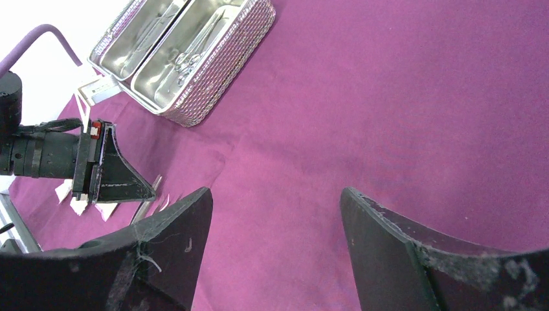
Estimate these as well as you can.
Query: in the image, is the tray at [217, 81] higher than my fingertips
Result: yes
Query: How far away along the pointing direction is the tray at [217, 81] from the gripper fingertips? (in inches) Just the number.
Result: 10.6
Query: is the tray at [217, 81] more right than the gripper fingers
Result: no
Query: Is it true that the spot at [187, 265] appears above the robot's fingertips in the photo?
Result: no
